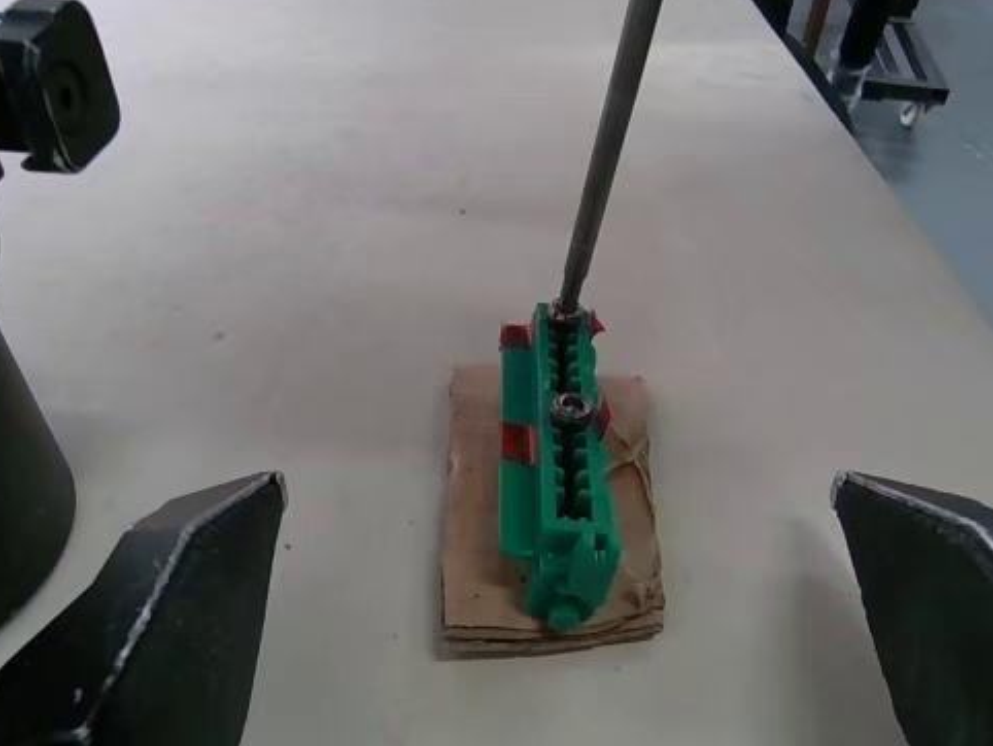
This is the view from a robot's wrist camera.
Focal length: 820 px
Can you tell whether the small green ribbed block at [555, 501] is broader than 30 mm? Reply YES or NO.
NO
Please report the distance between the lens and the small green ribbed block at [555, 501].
The range from the camera to the small green ribbed block at [555, 501] is 0.096 m.
